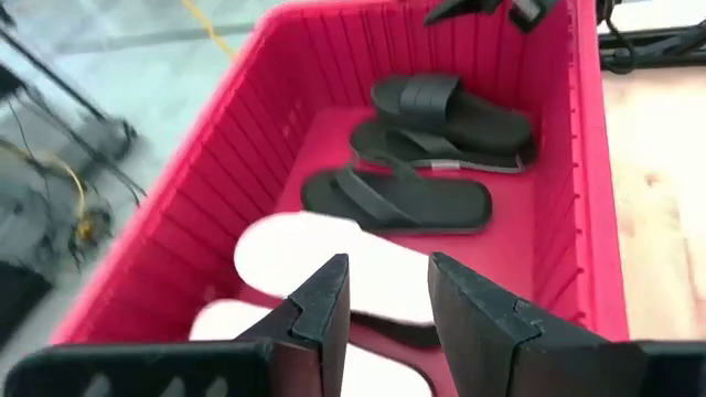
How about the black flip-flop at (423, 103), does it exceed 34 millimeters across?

yes

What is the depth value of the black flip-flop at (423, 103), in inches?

Roughly 20.0 inches from the viewpoint.

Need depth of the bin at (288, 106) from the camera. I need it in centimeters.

It's 62.9 centimeters away.

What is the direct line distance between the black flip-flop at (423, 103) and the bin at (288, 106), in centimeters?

It's about 24.8 centimeters.

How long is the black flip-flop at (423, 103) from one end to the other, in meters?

About 0.244 meters, I think.

